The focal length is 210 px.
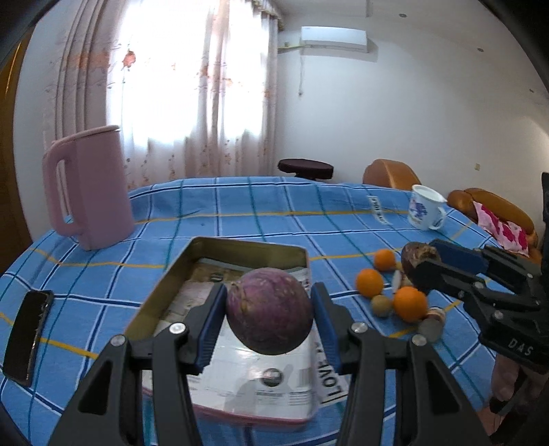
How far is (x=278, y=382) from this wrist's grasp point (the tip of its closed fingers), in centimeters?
9.1

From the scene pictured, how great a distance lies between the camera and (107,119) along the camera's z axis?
0.633 m

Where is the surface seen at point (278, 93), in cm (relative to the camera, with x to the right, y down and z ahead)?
(12.5, -177.6, 220.3)

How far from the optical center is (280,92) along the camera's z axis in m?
2.192

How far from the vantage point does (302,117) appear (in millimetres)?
2272

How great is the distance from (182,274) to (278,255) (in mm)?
122

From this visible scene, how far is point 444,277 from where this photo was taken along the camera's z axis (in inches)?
3.77

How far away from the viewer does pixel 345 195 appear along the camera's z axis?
0.476 m

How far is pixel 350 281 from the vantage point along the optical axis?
0.265m

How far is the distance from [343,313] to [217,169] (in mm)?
1628

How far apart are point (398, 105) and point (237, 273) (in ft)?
8.818

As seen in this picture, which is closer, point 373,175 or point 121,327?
point 121,327

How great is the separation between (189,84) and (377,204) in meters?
1.319

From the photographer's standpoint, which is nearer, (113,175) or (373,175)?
(113,175)

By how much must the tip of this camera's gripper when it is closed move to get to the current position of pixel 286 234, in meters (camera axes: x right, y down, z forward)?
(0.033, -0.036, 0.243)

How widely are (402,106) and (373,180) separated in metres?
1.240

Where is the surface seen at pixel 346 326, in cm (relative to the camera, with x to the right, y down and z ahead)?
(3.3, 3.9, 7.8)

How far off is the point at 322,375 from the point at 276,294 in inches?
4.65

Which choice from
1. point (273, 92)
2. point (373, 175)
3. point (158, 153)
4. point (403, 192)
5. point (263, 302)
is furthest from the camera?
point (273, 92)

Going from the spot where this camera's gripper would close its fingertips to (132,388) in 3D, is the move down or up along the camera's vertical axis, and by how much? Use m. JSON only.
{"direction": "down", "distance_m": 0.021}

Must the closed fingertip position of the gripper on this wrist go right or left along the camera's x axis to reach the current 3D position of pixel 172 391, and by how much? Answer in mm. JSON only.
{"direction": "left", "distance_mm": 28}

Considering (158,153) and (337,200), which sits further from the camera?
(158,153)

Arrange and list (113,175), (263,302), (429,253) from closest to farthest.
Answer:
(263,302) < (429,253) < (113,175)

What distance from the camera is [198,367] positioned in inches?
2.46

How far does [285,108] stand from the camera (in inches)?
89.56

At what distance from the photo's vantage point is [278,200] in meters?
0.453

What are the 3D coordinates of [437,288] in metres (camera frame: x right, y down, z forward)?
(0.112, 0.036, 0.103)
